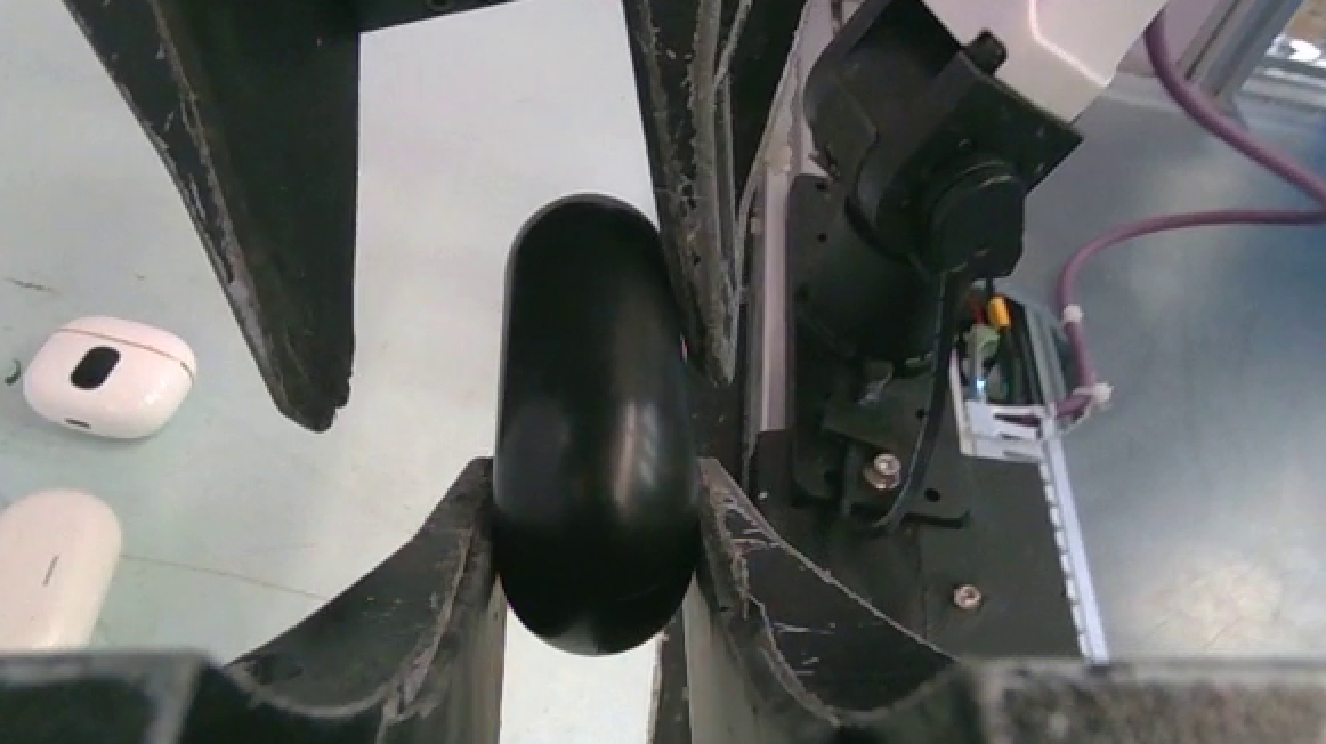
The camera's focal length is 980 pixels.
Operator: In the real world, how wide is the black earbud at pixel x=592, y=523? A rough figure will do.
Robot: Probably around 24 millimeters.
Operator: Along the viewing direction, how far away is the black earbud at pixel x=592, y=523? A rough figure will do.
Robot: Its depth is about 107 millimeters.
